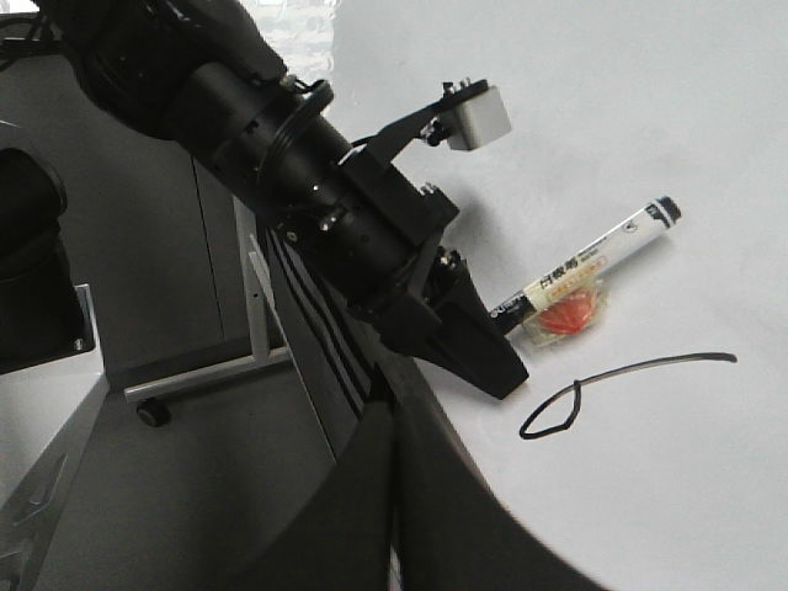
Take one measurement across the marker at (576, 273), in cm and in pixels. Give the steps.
Actual size ≈ 10.5 cm
Edge pixels: (499, 326), (676, 205)
Size in pixels = √((676 - 499)² + (326 - 205)²) = 214 px
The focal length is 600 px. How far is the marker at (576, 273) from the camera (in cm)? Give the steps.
Depth = focal length · actual size / size in pixels = 600 · 10.5 / 214 = 29.4 cm
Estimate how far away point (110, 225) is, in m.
1.265
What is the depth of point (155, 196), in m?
1.258
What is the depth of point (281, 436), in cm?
159.4
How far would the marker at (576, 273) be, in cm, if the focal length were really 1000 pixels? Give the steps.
Depth = focal length · actual size / size in pixels = 1000 · 10.5 / 214 = 49.1 cm
